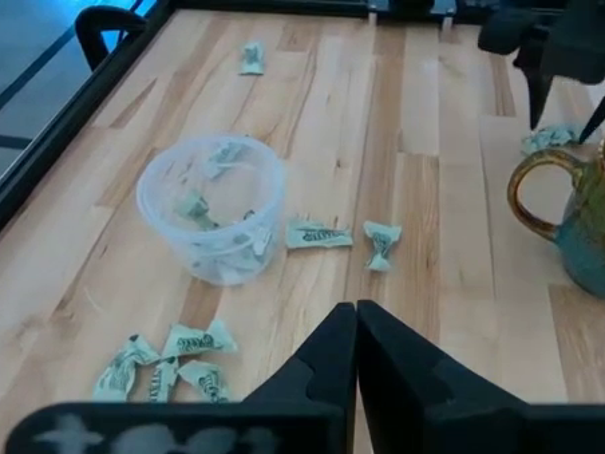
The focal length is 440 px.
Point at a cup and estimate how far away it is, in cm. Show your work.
Position in the image: (212, 182)
Edges: (210, 138), (210, 281)
Span in the image = 281 - 138 = 143 px
True span ≈ 11.2 cm
Distance = focal length × true span / span in the image = 440 × 11.2 / 143 = 34.5 cm
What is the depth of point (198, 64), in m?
0.569
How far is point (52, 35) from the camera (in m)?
2.371
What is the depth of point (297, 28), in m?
0.623
